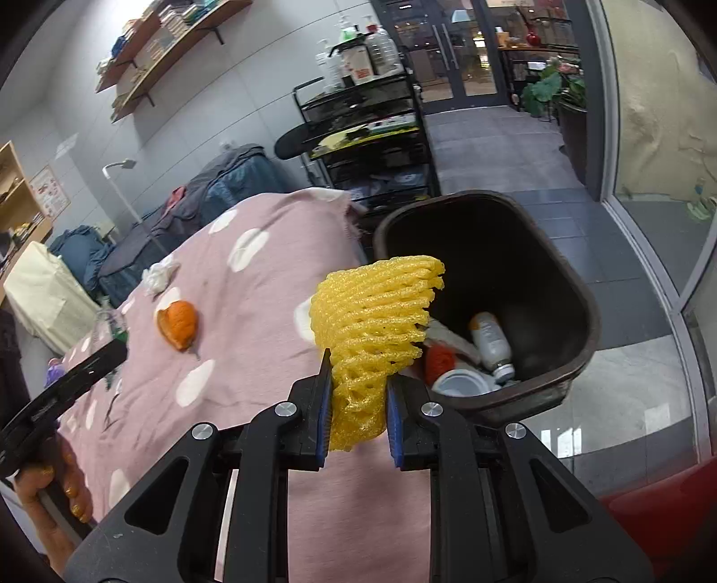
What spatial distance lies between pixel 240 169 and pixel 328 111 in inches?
21.00

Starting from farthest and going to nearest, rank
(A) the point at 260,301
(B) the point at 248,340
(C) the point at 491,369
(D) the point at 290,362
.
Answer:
1. (C) the point at 491,369
2. (A) the point at 260,301
3. (B) the point at 248,340
4. (D) the point at 290,362

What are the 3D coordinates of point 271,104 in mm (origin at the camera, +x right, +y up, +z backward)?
(-446, 936, -1111)

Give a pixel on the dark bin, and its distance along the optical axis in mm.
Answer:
(578, 287), 212 mm

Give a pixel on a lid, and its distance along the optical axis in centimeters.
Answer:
(462, 384), 39.1 centimeters

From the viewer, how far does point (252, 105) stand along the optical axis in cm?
111.4

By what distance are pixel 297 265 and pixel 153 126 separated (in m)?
1.93

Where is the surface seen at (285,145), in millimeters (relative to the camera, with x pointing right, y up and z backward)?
(-336, 656, -1098)

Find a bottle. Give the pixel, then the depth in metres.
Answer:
[491, 343], 0.461 metres

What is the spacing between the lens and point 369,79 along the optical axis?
61.3 cm

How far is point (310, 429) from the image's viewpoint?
72mm

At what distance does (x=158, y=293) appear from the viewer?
41.6 centimetres

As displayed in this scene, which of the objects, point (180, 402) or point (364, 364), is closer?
point (364, 364)

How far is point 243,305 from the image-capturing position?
0.28 meters

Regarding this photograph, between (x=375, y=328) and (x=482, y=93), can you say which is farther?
(x=482, y=93)

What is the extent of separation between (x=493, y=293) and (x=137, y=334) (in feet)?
2.15

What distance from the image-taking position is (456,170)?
6.608ft

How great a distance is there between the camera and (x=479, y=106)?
3.18m

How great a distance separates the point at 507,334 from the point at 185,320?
0.54 meters

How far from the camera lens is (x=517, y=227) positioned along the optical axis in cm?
32.4

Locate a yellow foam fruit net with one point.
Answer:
[377, 332]
